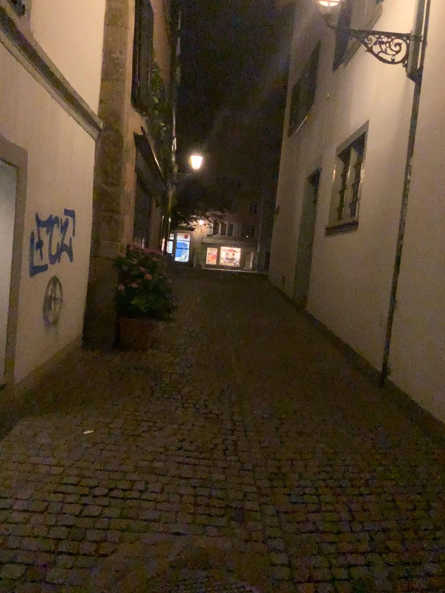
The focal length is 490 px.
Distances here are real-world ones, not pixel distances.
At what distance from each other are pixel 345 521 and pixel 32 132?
137 inches

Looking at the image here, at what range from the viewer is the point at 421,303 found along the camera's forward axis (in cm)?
459

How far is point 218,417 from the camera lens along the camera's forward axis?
14.1 ft

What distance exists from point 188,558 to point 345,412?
96.3 inches

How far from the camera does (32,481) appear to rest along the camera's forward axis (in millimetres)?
2934

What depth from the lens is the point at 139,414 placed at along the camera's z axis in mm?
4156

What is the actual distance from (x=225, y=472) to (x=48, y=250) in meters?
2.53

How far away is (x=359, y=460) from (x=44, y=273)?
3.05 m

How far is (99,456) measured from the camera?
334 centimetres

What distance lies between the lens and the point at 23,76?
138 inches

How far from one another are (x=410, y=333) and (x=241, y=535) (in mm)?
2862

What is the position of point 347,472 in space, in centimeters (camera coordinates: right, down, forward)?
(88, 127, 344)

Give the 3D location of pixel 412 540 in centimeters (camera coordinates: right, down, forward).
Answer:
(105, 137, 271)

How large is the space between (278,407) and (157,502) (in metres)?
1.94

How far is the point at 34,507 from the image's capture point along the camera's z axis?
2703mm

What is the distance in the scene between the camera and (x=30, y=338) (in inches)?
163

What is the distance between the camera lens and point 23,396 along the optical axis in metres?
4.11

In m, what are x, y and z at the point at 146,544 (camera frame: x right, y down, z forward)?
(-0.39, 1.30, 2.51)
